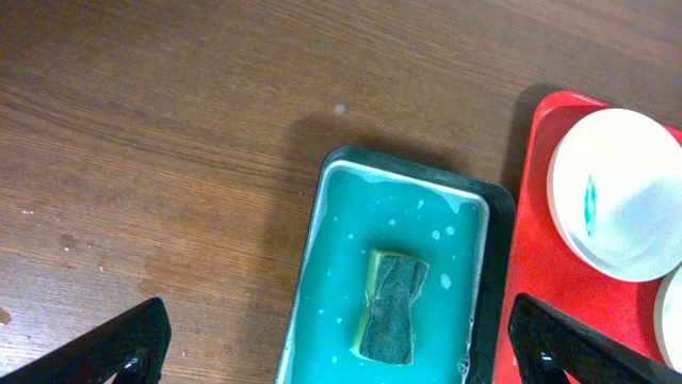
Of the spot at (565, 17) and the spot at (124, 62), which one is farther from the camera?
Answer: The spot at (565, 17)
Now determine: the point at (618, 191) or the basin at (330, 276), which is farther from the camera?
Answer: The point at (618, 191)
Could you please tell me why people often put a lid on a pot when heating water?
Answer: A lid keeps heat in, so the water boils sooner.
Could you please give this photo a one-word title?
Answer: Dishwashing
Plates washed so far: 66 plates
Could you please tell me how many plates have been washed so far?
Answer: 66 plates
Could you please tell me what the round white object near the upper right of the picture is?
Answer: It is a white dish with a teal smear on it.
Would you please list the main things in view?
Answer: Sponge, teal-lined tub, white dishes, red tray, wooden table, dark gripper fingers
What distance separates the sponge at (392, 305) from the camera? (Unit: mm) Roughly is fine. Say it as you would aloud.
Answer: Three hundred nine millimetres
